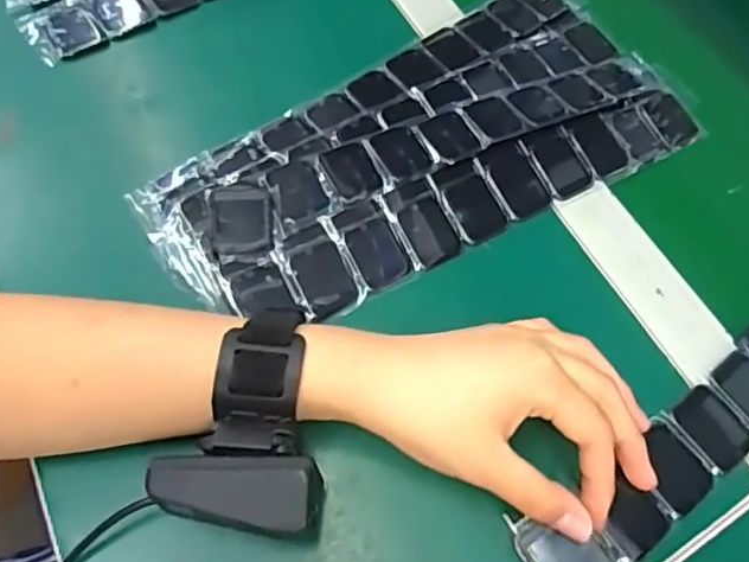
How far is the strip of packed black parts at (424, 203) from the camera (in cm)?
40.5
